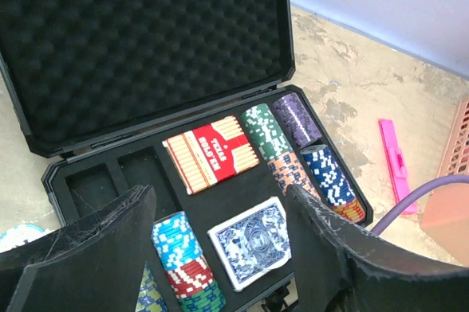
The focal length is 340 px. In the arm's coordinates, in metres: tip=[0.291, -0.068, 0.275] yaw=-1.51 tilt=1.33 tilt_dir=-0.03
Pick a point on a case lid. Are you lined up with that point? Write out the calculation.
Case lid: pixel (136, 27)
Where the gripper would land if lowered straight down: (144, 263)
Gap right in the image ≈ -0.048 m
Gap up in the image ≈ 0.222 m
Image right, in the arm's axes = (cos(yaw), sin(yaw)) = (cos(-1.51), sin(-1.51)) = (0.061, -0.998)
Image up, in the arm's axes = (-sin(yaw), cos(yaw)) = (0.998, 0.061)
Move = gap right × image right + gap up × image up = -0.048 × (0.061, -0.998) + 0.222 × (0.998, 0.061) = (0.219, 0.061) m
Goal = tip + move = (0.291, -0.068) + (0.219, 0.061) = (0.510, -0.007) m
Length of the move = √(0.219² + 0.061²) = 0.227 m
Lined up (within 0.02 m)? 0.227 ≥ 0.02, so no
